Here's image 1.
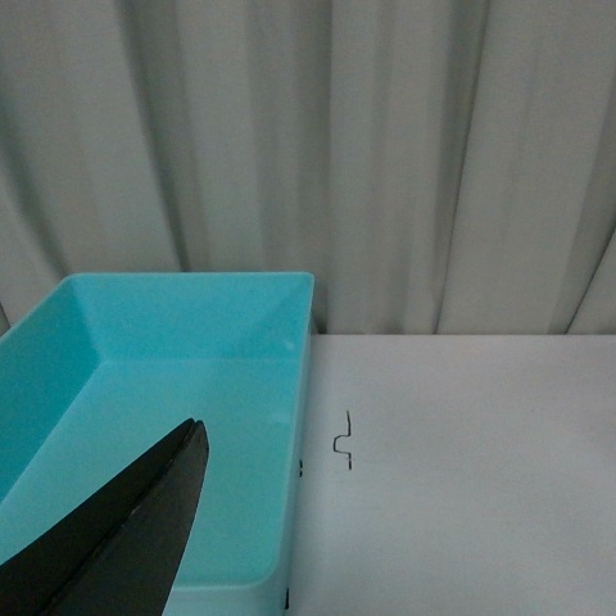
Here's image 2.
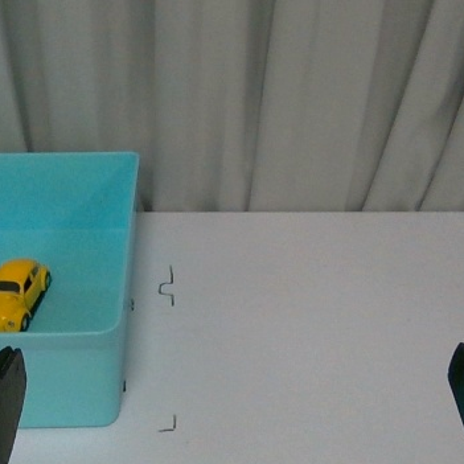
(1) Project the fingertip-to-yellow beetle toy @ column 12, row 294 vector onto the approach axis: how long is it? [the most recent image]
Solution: 298 mm
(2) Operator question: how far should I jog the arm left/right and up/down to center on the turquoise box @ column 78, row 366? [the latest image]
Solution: left by 77 mm, down by 178 mm
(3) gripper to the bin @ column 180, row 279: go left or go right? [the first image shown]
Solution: left
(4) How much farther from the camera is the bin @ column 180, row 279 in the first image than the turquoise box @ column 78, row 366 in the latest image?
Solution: 152 mm
